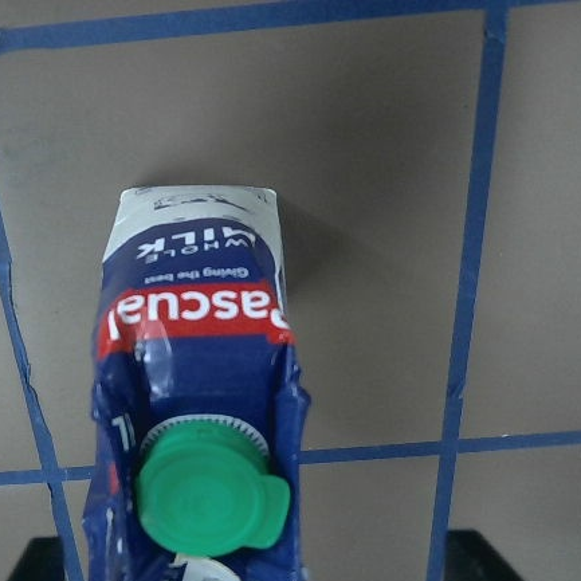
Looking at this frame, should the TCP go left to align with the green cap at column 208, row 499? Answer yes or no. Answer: yes
